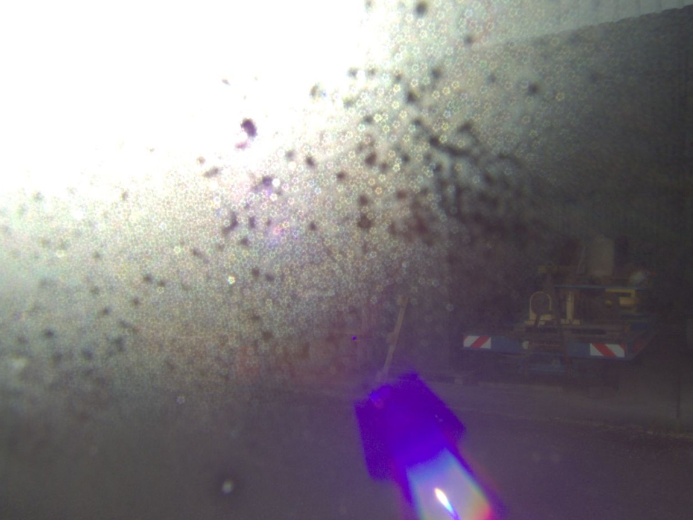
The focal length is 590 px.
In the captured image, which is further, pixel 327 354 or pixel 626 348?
pixel 327 354

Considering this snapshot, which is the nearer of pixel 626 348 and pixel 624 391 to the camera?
pixel 626 348

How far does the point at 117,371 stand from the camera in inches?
350

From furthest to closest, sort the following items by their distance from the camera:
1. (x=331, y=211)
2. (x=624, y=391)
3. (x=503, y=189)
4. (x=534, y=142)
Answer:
(x=331, y=211) → (x=503, y=189) → (x=534, y=142) → (x=624, y=391)

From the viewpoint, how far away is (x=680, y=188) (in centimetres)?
1512

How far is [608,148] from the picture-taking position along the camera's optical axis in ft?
50.1

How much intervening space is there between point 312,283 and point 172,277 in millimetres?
13454

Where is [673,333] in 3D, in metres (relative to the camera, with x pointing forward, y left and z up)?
(12.61, -6.75, -1.46)

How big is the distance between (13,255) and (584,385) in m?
15.8

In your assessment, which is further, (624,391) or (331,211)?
(331,211)

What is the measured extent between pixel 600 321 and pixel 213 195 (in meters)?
17.5

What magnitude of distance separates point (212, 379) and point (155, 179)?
42.7 ft

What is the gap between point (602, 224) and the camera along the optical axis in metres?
19.4

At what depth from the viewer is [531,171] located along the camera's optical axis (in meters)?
17.5

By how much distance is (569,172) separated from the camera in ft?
56.4

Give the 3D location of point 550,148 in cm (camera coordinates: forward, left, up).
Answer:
(1549, -520, 273)

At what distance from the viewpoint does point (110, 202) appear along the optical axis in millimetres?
25122

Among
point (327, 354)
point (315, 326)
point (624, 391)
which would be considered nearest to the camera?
point (624, 391)

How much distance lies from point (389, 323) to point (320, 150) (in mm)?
8270

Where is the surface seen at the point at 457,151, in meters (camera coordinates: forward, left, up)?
(15.82, -2.91, 2.73)

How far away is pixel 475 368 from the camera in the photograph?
8.48 m

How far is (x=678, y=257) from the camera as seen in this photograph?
18383 mm

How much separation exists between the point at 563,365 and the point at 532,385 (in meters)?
0.88
